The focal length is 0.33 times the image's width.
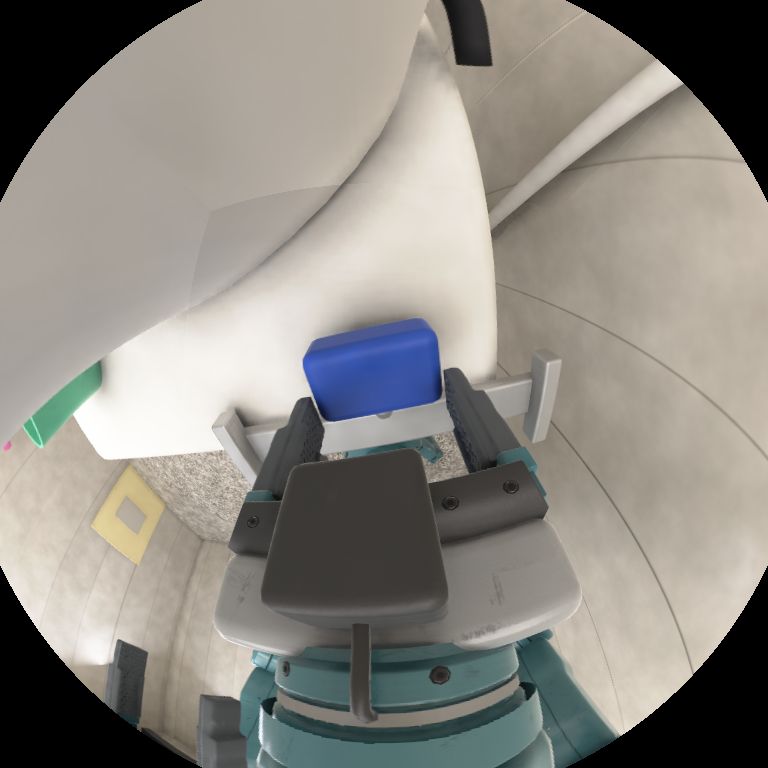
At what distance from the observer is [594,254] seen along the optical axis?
0.304 metres

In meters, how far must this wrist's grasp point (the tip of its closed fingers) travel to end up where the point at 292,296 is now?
0.097

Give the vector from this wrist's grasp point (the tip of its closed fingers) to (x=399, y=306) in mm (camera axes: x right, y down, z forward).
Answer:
(13, -66, 18)

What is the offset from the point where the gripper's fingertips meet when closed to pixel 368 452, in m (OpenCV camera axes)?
(-0.056, 0.246, 0.778)

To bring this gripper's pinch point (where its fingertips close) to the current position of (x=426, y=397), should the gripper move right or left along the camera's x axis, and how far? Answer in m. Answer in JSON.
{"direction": "right", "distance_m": 0.028}

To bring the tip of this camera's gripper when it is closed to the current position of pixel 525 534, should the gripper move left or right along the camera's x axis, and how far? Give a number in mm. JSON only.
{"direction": "right", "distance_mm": 36}

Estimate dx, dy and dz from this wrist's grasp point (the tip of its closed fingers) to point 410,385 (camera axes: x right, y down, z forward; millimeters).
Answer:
(18, -10, -11)

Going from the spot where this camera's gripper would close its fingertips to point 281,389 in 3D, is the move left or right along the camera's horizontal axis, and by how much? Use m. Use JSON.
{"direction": "left", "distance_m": 0.084}

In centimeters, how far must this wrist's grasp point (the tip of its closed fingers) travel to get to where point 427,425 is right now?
7.2

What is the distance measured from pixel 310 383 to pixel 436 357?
74mm

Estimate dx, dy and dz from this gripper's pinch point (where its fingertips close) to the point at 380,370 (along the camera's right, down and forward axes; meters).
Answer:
(0.000, -0.019, -0.017)

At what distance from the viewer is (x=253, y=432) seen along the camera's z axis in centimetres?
20.9

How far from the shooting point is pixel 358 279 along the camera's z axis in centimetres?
16.5

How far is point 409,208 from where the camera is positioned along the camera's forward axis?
0.465ft

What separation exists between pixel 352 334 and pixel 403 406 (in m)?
0.053

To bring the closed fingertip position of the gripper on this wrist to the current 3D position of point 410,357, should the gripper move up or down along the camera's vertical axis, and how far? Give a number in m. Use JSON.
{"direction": "up", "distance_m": 0.025}

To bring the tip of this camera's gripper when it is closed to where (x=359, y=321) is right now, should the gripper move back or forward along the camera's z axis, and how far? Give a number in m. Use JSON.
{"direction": "forward", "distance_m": 0.022}

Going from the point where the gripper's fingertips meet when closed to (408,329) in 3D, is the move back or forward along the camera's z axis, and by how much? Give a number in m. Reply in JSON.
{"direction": "back", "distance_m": 0.018}

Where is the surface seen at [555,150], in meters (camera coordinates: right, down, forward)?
(0.280, -0.381, 0.222)

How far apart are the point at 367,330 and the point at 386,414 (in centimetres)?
5.6
